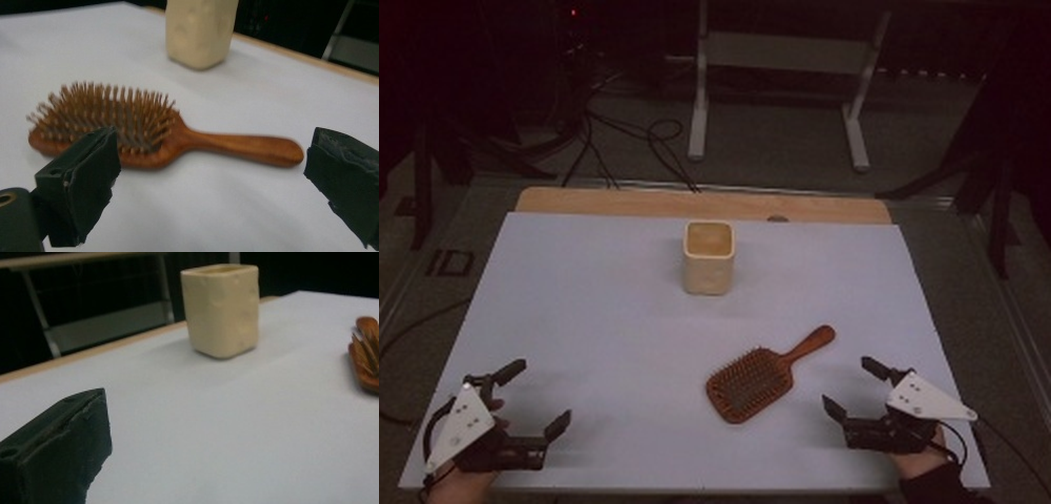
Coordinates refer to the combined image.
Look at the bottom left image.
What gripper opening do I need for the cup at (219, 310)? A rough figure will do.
about 10 cm
